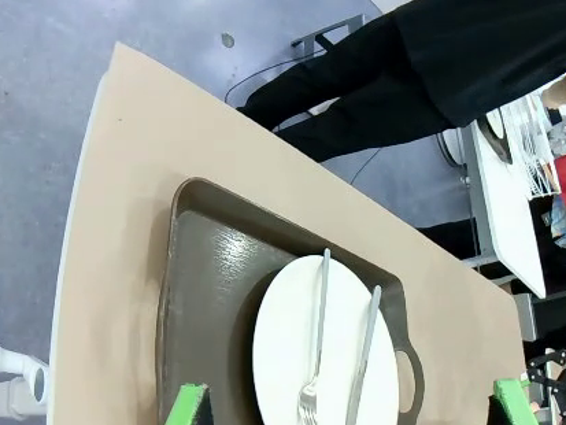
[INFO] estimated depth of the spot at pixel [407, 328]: 64.7 cm
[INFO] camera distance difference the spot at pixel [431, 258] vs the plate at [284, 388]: 39.5 cm
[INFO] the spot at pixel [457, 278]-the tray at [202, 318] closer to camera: the tray at [202, 318]
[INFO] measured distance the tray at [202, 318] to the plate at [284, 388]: 10.5 cm
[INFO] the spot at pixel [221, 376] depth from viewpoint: 41.7 cm
